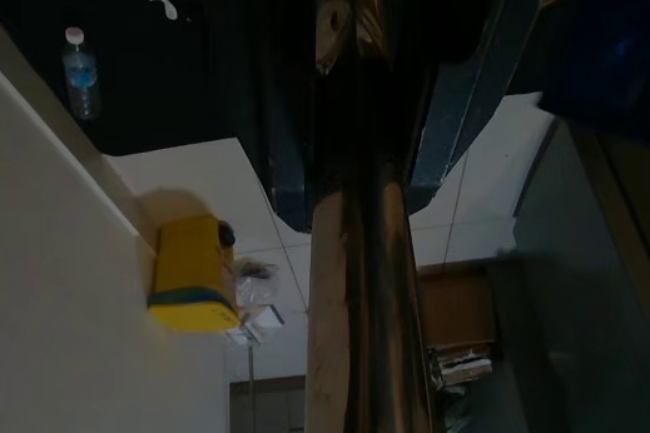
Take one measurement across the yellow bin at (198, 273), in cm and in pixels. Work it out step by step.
Real size ≈ 18.9 cm
Edge pixels: (155, 277), (233, 271)
Apparent size = √((233 - 155)² + (277 - 271)²) = 78 px
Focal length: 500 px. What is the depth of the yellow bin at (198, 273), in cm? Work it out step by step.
Depth = focal length · real size / apparent size = 500 · 18.9 / 78 = 121.2 cm
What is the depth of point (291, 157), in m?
0.072
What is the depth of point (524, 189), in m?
1.201
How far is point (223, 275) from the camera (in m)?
1.196
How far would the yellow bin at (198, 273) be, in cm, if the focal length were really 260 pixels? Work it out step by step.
Depth = focal length · real size / apparent size = 260 · 18.9 / 78 = 63.0 cm
